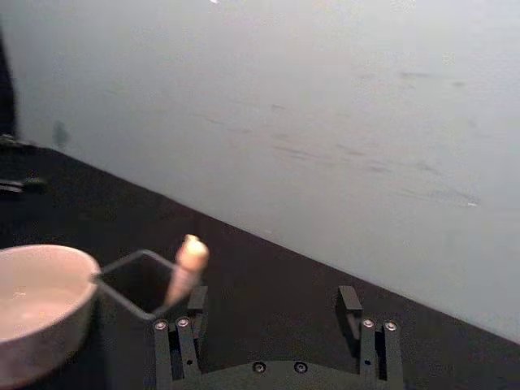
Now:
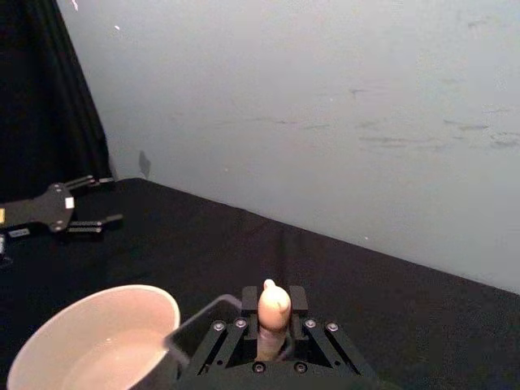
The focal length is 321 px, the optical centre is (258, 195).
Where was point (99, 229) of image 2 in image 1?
[19, 189]
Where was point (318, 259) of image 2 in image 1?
[225, 245]
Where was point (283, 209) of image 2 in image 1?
[200, 199]
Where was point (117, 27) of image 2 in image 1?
out of view
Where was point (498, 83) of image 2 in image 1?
[374, 124]
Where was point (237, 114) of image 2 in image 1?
[171, 105]
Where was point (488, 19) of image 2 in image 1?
[373, 77]
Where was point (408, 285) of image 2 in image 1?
[294, 271]
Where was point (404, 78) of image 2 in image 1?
[313, 105]
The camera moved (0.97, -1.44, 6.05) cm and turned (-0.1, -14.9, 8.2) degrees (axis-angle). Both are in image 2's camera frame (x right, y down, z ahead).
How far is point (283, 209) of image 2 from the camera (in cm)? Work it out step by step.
In image 1: (200, 199)
Lens distortion: small
With the camera's turn undone = (200, 199) rotated by (0.1, 14.9, -8.2) degrees = (285, 201)
Parallax in y = 201 - 209 = -8 px, too small to triangulate
Estimated depth: about 55.3 cm
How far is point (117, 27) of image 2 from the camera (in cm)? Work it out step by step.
In image 1: out of view, so can't triangulate
Estimated depth: about 68.6 cm
